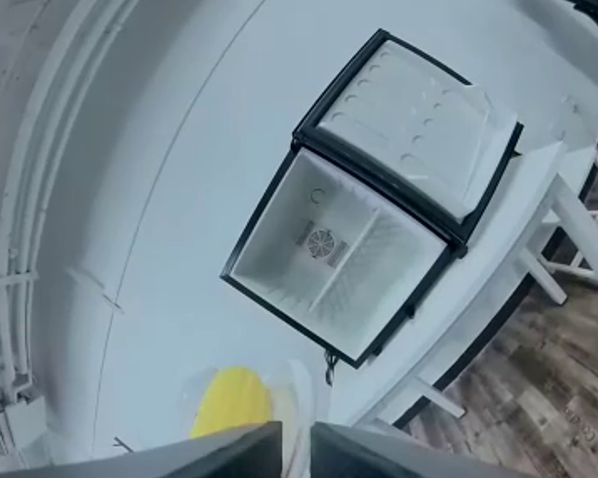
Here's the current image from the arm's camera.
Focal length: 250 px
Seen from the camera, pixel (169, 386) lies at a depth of 1.46 metres.
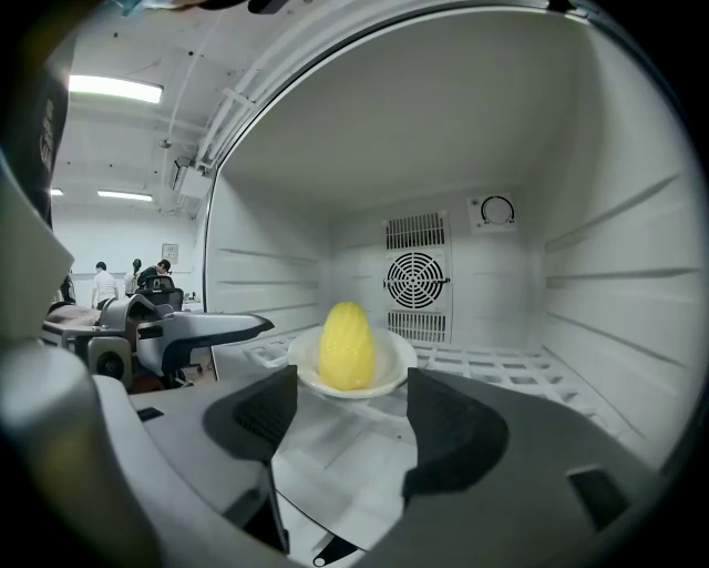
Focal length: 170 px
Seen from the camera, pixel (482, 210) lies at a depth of 0.17 metres.
